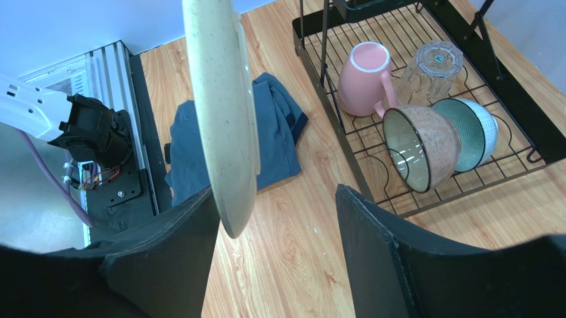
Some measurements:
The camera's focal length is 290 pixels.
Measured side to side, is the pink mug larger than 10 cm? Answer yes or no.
no

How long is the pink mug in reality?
roughly 11.8 cm

